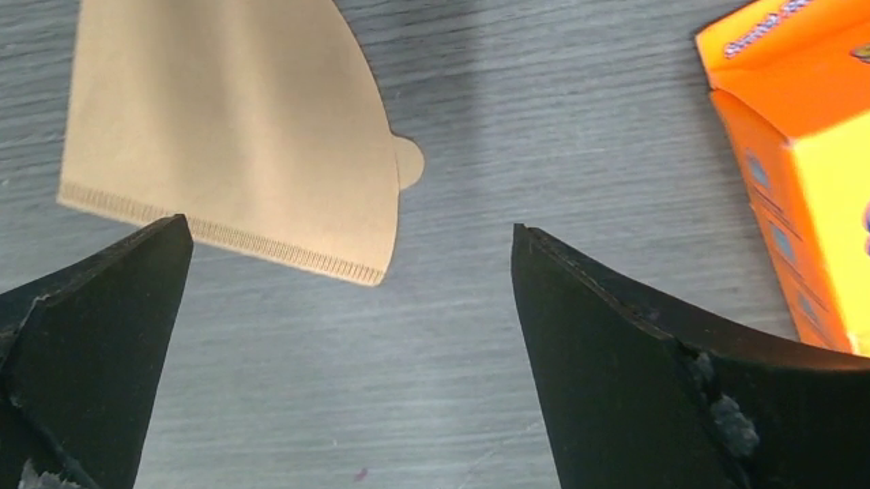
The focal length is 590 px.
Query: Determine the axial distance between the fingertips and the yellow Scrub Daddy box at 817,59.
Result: 0.039 m
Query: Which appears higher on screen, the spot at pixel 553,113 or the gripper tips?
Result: The spot at pixel 553,113
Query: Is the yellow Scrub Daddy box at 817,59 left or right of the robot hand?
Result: Right
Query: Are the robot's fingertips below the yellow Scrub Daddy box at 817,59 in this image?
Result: Yes
